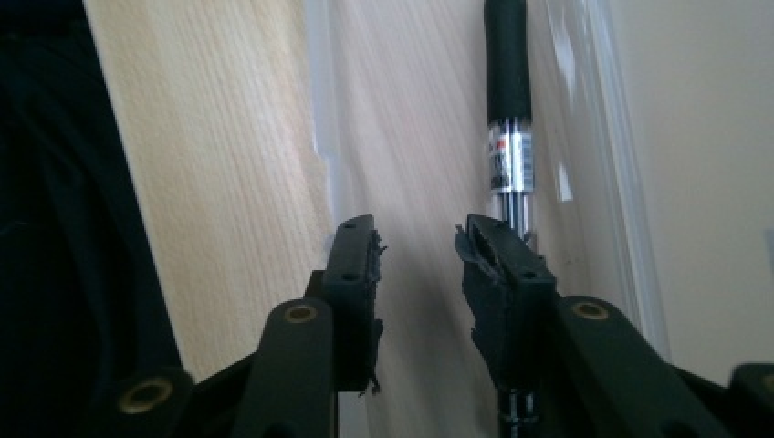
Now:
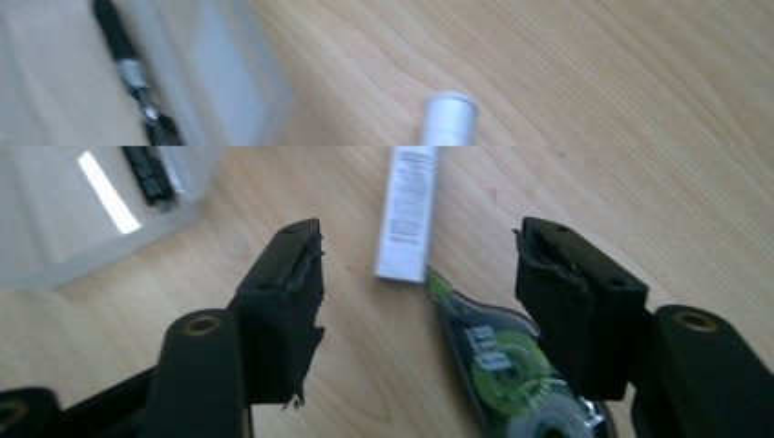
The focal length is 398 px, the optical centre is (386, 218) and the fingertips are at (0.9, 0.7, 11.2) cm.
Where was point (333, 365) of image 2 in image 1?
out of view
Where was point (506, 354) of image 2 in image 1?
out of view
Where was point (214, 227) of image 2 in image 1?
out of view
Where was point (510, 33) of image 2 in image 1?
out of view
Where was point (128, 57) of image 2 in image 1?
[517, 122]
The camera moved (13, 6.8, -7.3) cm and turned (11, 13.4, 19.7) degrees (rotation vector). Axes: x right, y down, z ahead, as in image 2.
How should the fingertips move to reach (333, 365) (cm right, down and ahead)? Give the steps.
Match in image 1: out of view, so can't triangulate
Estimated depth: about 16.7 cm
Right of the camera = (x - centre x) * depth / focal length = (333 - 386) * 16.7 / 398 = -2.2 cm
Down from the camera = (y - centre y) * depth / focal length = (365 - 218) * 16.7 / 398 = 6.2 cm
Offset = (right, down, depth) - fingertips = (-2.2, 6.2, 16.7) - (0.9, 0.7, 11.2) = (-3.1, 5.5, 5.5) cm
Between the fingers? no
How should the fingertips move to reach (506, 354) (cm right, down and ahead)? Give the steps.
Match in image 1: out of view, so can't triangulate
Estimated depth: about 16.5 cm
Right of the camera = (x - centre x) * depth / focal length = (506 - 386) * 16.5 / 398 = 5.0 cm
Down from the camera = (y - centre y) * depth / focal length = (354 - 218) * 16.5 / 398 = 5.6 cm
Offset = (right, down, depth) - fingertips = (5.0, 5.6, 16.5) - (0.9, 0.7, 11.2) = (4.1, 4.9, 5.3) cm
Between the fingers? no
